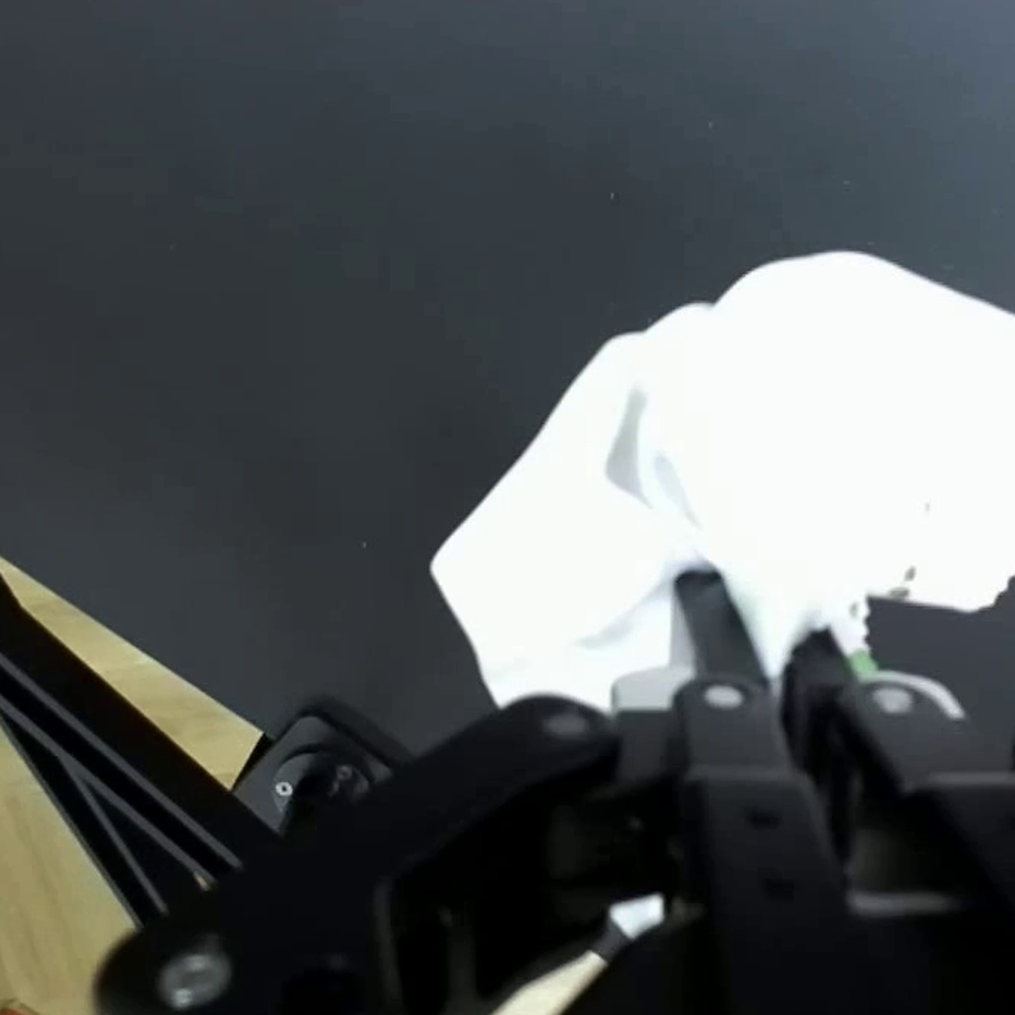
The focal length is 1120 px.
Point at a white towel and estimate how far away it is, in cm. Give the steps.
Position in the image: (833, 441)
Endpoints: (766, 267), (873, 596)
Size in pixels = √((873 - 766)² + (596 - 267)²) = 346 px
Real size ≈ 4.9 cm
Distance from the camera = focal length · real size / size in pixels = 1120 · 4.9 / 346 = 15.9 cm
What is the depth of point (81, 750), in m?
0.404
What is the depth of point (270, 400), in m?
0.551
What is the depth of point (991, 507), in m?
0.161
